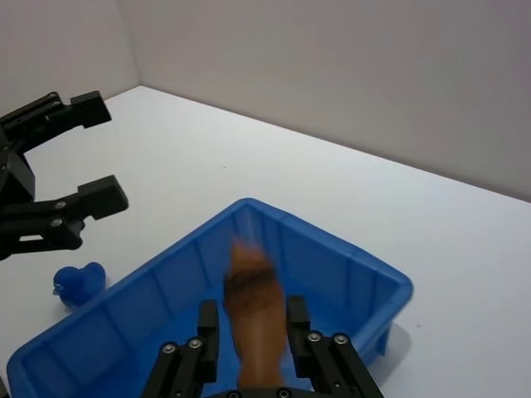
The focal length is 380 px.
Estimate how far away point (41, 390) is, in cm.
25.6
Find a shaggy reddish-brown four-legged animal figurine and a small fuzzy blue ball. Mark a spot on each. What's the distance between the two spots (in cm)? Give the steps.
Shaggy reddish-brown four-legged animal figurine: pixel (253, 301), depth ≈ 16.8 cm
Small fuzzy blue ball: pixel (80, 284), depth ≈ 36.9 cm
Difference in the image plane ≈ 16.7 cm
Depth difference = 36.9 - 16.8 = 20.1 cm
Straight-line distance = √(difference in the image plane² + depth difference²) = √(16.7² + 20.1²) = 26.1 cm
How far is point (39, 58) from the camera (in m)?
0.747
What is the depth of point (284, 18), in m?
0.520
